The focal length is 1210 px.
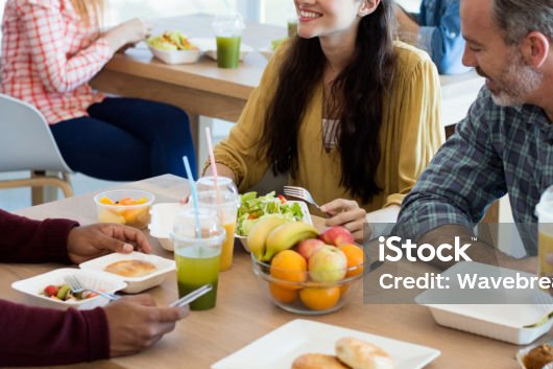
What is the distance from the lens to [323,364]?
59.6 inches

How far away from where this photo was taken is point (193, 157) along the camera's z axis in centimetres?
385

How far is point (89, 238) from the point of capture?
201cm

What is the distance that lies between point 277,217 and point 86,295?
1.04 feet

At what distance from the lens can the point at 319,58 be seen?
2.80 m

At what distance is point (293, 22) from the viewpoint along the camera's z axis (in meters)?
3.46

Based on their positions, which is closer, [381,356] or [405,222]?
[381,356]

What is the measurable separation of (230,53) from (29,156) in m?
0.69

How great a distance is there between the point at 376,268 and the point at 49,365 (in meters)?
0.58

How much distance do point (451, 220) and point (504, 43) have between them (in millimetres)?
323

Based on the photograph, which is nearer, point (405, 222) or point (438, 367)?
point (438, 367)

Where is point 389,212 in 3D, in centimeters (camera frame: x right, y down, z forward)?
(23, 6, 250)

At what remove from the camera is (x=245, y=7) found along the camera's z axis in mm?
6027

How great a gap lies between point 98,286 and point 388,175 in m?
1.05

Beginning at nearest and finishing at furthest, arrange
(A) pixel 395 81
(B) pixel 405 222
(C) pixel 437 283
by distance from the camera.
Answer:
(C) pixel 437 283
(B) pixel 405 222
(A) pixel 395 81

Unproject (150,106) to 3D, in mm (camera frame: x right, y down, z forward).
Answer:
(-408, -254, 3910)

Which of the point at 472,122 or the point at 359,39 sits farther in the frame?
the point at 359,39

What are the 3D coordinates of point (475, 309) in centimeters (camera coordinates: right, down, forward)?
(28, 17, 170)

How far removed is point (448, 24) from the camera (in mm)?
3771

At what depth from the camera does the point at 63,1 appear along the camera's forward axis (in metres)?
3.78

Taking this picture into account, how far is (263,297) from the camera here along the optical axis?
184 cm

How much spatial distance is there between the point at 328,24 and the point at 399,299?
41.2 inches

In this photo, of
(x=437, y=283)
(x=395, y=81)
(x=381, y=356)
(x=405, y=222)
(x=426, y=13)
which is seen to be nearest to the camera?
(x=381, y=356)
